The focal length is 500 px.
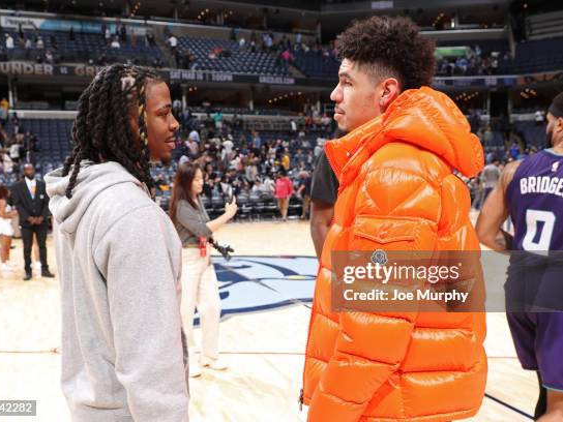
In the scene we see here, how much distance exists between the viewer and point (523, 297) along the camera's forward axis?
7.29 feet

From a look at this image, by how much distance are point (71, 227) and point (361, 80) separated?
33.5 inches

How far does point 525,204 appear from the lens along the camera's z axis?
7.48 feet

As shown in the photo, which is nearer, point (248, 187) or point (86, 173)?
point (86, 173)

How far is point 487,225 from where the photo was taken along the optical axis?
2405 millimetres

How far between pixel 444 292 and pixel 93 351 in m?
0.90

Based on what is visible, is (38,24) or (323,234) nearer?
(323,234)

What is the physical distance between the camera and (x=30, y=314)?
5406mm

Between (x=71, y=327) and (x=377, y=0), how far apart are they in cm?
2971

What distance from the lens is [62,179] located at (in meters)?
1.21

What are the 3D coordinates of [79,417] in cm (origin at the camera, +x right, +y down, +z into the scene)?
(-49, 50, 119)

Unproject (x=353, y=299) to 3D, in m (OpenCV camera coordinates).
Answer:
(0.17, 0.21, 1.20)

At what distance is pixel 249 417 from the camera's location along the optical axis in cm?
307

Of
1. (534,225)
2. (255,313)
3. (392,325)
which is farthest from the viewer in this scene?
(255,313)

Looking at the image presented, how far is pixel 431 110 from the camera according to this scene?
4.14 ft

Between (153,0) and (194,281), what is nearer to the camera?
(194,281)

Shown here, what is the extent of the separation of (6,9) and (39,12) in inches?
55.1

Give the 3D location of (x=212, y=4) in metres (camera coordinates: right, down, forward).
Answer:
(-3.75, -11.23, 27.17)

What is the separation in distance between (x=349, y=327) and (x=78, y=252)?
65 centimetres

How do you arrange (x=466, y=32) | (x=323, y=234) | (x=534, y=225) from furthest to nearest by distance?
1. (x=466, y=32)
2. (x=323, y=234)
3. (x=534, y=225)

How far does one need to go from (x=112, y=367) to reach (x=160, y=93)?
670 mm

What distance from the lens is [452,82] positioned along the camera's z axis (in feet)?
85.6

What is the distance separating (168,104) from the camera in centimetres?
127
